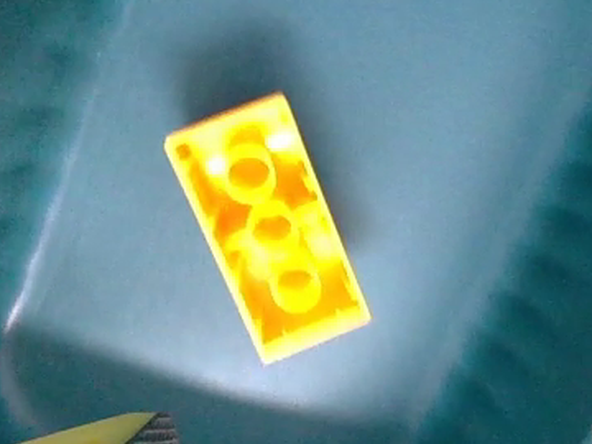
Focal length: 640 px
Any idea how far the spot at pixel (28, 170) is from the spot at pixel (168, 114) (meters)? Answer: The segment joining the spot at pixel (28, 170) and the spot at pixel (168, 114) has a length of 0.038m.
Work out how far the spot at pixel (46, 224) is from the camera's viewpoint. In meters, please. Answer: From the viewpoint of this photo, the spot at pixel (46, 224) is 0.184m away.
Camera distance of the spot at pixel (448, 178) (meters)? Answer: The estimated depth of the spot at pixel (448, 178) from the camera is 0.191m.
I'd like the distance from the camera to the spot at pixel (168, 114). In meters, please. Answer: The z-distance from the camera to the spot at pixel (168, 114) is 0.180m.
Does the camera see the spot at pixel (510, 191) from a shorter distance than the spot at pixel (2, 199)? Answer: No.
